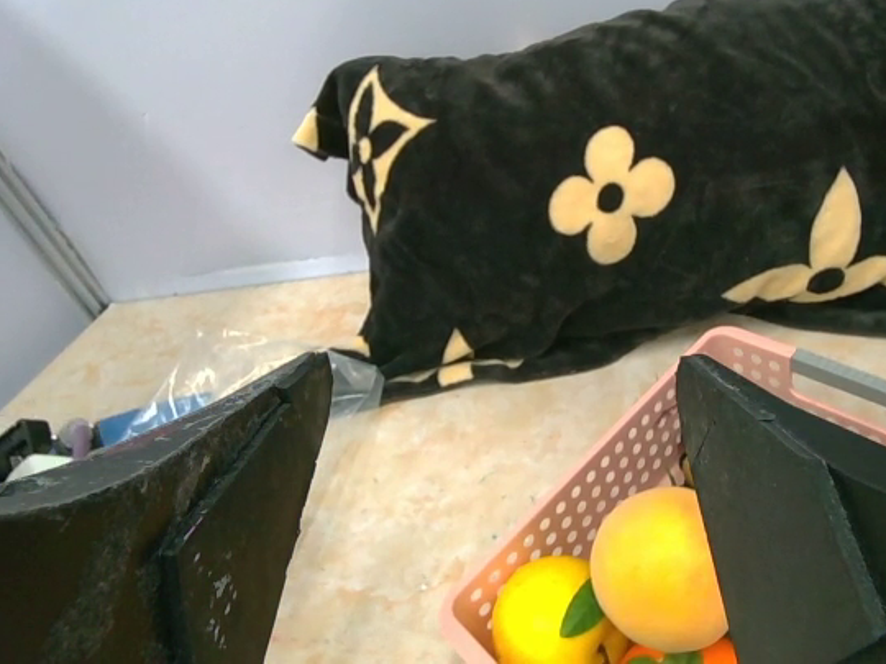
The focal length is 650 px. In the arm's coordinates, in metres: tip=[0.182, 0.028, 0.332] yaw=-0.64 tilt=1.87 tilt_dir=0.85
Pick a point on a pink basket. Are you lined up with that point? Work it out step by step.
Pink basket: pixel (635, 458)
Where the gripper would land, going straight down: below the picture
Gap right in the picture ≈ 0.025 m
Gap up in the picture ≈ 0.202 m
Picture right, in the arm's axes = (cos(yaw), sin(yaw)) = (cos(-0.64), sin(-0.64)) = (0.802, -0.597)
Picture up, in the arm's axes = (-sin(yaw), cos(yaw)) = (0.597, 0.802)
Move = gap right × picture right + gap up × picture up = 0.025 × (0.802, -0.597) + 0.202 × (0.597, 0.802) = (0.141, 0.147) m
Goal = tip + move = (0.182, 0.028) + (0.141, 0.147) = (0.323, 0.175) m
Distance to move = √(0.141² + 0.147²) = 0.204 m
Lined up (within 0.02 m)? 0.204 ≥ 0.02, so no
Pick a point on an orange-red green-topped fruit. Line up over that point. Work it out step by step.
Orange-red green-topped fruit: pixel (653, 574)
Where the gripper would land, going straight down: below the picture
Gap right in the picture ≈ 0.022 m
Gap up in the picture ≈ 0.071 m
Picture right, in the arm's axes = (cos(yaw), sin(yaw)) = (cos(-0.64), sin(-0.64)) = (0.802, -0.597)
Picture up, in the arm's axes = (-sin(yaw), cos(yaw)) = (0.597, 0.802)
Move = gap right × picture right + gap up × picture up = 0.022 × (0.802, -0.597) + 0.071 × (0.597, 0.802) = (0.060, 0.044) m
Goal = tip + move = (0.182, 0.028) + (0.060, 0.044) = (0.242, 0.072) m
Distance to move = √(0.060² + 0.044²) = 0.074 m
Lined up already (within 0.02 m)? 0.074 ≥ 0.02, so no
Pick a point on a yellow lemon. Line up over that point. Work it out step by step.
Yellow lemon: pixel (537, 597)
Where the gripper would land, going straight down: below the picture
Gap right in the picture ≈ -0.045 m
Gap up in the picture ≈ 0.090 m
Picture right, in the arm's axes = (cos(yaw), sin(yaw)) = (cos(-0.64), sin(-0.64)) = (0.802, -0.597)
Picture up, in the arm's axes = (-sin(yaw), cos(yaw)) = (0.597, 0.802)
Move = gap right × picture right + gap up × picture up = -0.045 × (0.802, -0.597) + 0.090 × (0.597, 0.802) = (0.018, 0.099) m
Goal = tip + move = (0.182, 0.028) + (0.018, 0.099) = (0.200, 0.127) m
Distance to move = √(0.018² + 0.099²) = 0.101 m
Lined up already (within 0.02 m)? 0.101 ≥ 0.02, so no
